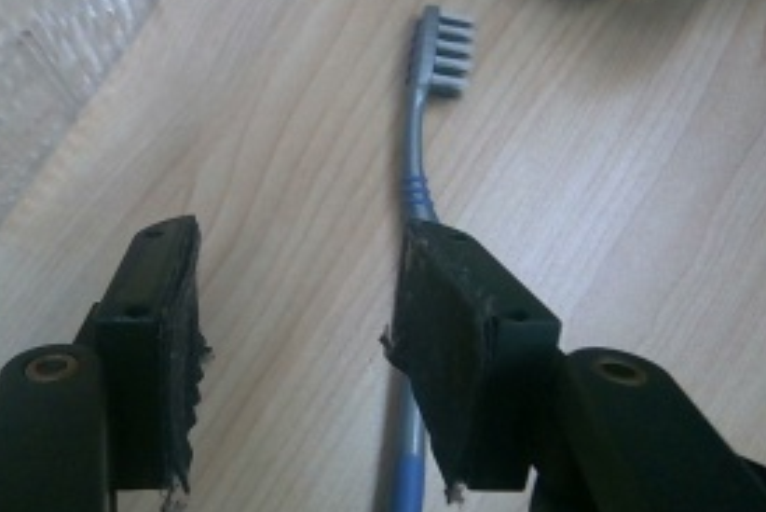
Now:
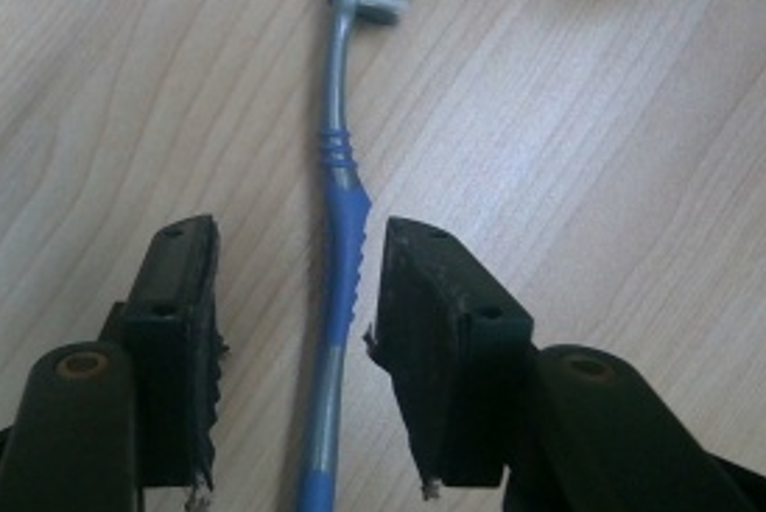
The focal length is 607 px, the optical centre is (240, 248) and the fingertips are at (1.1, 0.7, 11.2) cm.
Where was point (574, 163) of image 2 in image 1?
[610, 205]
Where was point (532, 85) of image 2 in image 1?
[570, 144]
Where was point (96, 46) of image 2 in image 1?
[227, 116]
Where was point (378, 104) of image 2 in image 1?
[447, 160]
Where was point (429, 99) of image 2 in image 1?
[487, 155]
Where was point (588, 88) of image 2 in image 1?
[617, 146]
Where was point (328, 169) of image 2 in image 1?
[410, 206]
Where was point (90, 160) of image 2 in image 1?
[220, 203]
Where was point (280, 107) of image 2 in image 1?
[369, 162]
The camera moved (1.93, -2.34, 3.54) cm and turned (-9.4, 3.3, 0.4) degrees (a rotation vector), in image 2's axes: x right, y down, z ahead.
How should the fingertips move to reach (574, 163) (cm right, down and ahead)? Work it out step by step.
Match in image 1: (610, 205)
Lens distortion: small
Corrected for the turn = (610, 205) rotated by (9.4, -3.3, -0.4) degrees = (572, 103)
Disparity in y = 103 - 163 = -60 px
Pixels from centre = 103 - 248 = -145 px
Depth = (focal length * move down - pixels from centre * move ahead) / disparity = (607 * (-2.34) - (-145) * 3.54) / (-60) = (-1420.38 - (-513.3)) / (-60) = -907.08 / (-60) = 15.1 cm
Right of the camera = (x - centre x) * depth / focal length = (574 - 240) * 15.1 / 607 = 8.3 cm
Down from the camera = (y - centre y) * depth / focal length = (163 - 248) * 15.1 / 607 = -2.1 cm
Offset = (right, down, depth) - fingertips = (8.3, -2.1, 15.1) - (1.1, 0.7, 11.2) = (7.2, -2.8, 3.9) cm
If I closed now, would that point be between the fingertips? no
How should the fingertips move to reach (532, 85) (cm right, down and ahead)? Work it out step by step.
Match in image 1: (570, 144)
Lens distortion: small
Corrected for the turn = (570, 144) rotated by (9.4, -3.3, -0.4) degrees = (538, 40)
Disparity in y = 40 - 85 = -45 px
Pixels from centre = 40 - 248 = -208 px
Depth = (focal length * move down - pixels from centre * move ahead) / disparity = (607 * (-2.34) - (-208) * 3.54) / (-45) = (-1420.38 - (-736.32)) / (-45) = -684.06 / (-45) = 15.2 cm
Right of the camera = (x - centre x) * depth / focal length = (532 - 240) * 15.2 / 607 = 7.3 cm
Down from the camera = (y - centre y) * depth / focal length = (85 - 248) * 15.2 / 607 = -4.1 cm
Offset = (right, down, depth) - fingertips = (7.3, -4.1, 15.2) - (1.1, 0.7, 11.2) = (6.2, -4.8, 4.0) cm
If I closed now, would that point be between the fingertips? no
